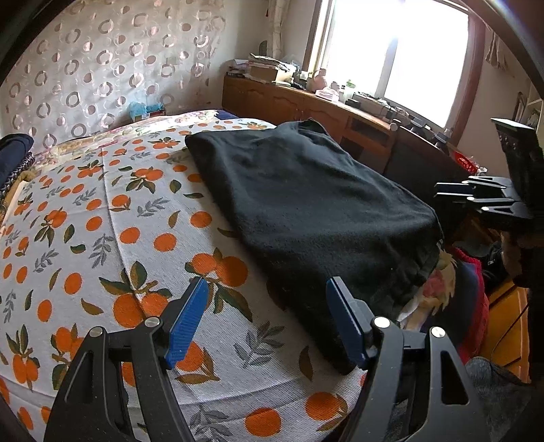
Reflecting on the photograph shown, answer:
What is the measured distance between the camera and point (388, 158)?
0.720 meters

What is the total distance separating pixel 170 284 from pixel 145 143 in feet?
0.897

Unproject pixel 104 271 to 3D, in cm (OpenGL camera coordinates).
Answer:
(-12.9, -3.3, -12.9)

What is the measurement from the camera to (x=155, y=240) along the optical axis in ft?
0.530

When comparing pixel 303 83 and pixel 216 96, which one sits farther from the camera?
pixel 216 96

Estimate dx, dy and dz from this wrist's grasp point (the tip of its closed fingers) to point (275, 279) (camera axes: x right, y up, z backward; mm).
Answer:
(7, -2, -23)

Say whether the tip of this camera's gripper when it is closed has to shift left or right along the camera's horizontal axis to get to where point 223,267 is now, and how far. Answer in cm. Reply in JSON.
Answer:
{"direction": "left", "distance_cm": 3.3}

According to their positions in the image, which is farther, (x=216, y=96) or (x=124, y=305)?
(x=216, y=96)

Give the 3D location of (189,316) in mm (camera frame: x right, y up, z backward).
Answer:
(-35, -39, -85)

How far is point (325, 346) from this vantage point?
0.399 ft

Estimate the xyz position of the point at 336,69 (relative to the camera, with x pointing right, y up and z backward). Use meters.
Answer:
(0.596, 1.385, -1.356)

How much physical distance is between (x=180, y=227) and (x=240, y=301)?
3.42 inches

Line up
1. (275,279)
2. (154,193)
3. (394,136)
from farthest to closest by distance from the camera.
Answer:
1. (394,136)
2. (154,193)
3. (275,279)

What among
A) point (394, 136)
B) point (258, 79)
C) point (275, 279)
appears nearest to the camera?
point (275, 279)

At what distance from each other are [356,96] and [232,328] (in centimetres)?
173.7

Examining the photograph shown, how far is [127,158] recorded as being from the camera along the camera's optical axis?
24.8cm

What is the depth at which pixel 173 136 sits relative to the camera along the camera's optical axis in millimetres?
318

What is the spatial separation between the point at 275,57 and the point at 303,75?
388 mm

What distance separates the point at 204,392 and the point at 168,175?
229mm

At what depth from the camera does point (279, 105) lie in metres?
1.465

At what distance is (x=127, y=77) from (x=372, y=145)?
2.015m

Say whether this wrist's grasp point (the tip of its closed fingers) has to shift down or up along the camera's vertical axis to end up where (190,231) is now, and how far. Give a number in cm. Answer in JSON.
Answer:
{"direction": "up", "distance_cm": 3.3}

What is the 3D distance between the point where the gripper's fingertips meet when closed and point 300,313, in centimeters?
3.4

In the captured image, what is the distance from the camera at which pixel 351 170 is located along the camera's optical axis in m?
0.271

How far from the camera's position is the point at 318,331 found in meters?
0.126

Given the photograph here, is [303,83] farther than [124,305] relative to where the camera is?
Yes

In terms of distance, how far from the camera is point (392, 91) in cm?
113.8
